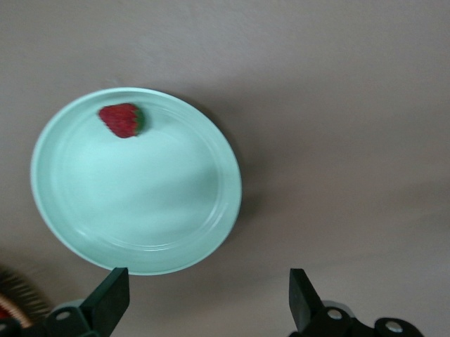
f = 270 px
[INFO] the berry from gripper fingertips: 15.3 cm
